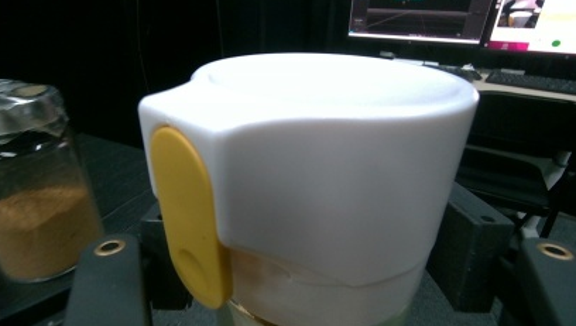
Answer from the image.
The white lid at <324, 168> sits 5.0 centimetres from the camera.
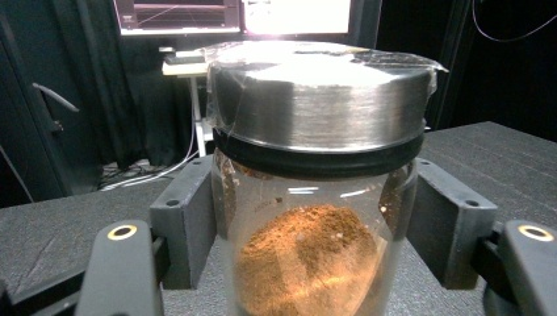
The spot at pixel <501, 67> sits 102.5 centimetres from the camera.
